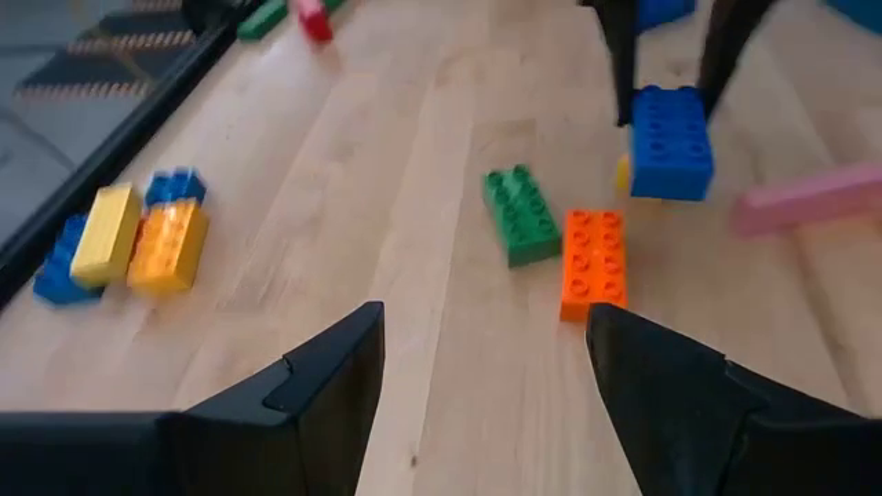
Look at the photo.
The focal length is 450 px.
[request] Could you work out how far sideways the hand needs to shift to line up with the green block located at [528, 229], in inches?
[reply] 1.5 to the right
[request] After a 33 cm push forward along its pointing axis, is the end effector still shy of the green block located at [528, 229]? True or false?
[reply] False
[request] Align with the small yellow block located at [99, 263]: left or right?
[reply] left
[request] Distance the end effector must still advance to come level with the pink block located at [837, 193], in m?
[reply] 0.141
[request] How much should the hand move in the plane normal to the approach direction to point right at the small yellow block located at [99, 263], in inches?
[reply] 8.5 to the left, 1.6 down
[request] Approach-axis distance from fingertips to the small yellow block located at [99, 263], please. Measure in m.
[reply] 0.147
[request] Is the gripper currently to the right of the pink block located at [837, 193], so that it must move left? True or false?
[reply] False
